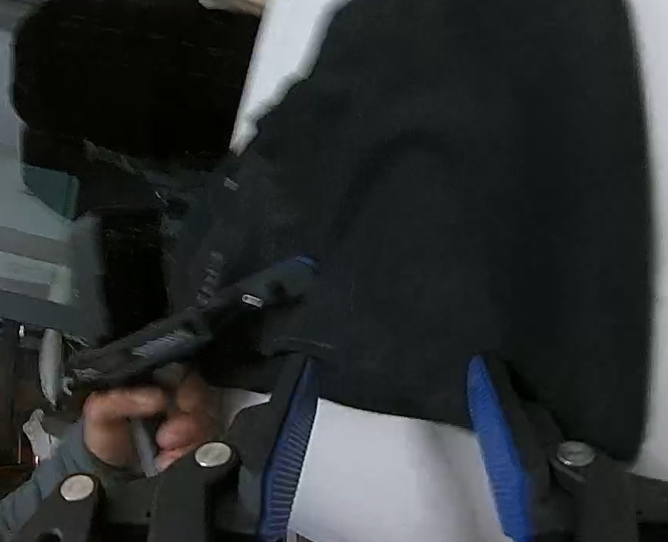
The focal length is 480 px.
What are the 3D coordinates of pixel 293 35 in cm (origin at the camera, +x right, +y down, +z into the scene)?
(-5.9, -30.5, 57.0)

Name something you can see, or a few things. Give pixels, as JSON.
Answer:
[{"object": "pants", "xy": [466, 138]}]

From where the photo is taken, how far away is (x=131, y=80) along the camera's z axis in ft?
3.696

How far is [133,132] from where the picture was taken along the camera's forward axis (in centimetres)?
118.1

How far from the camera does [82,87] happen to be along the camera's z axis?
1.089 metres

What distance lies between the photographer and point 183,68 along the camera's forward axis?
1.174 meters

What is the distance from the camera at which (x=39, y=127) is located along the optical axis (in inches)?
42.21

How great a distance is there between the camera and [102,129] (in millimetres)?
1148

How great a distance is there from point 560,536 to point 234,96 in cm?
130.6

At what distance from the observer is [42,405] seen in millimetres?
2419

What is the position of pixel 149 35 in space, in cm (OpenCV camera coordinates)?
(-53.3, -63.6, 114.4)

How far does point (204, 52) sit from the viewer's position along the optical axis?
120.3 centimetres
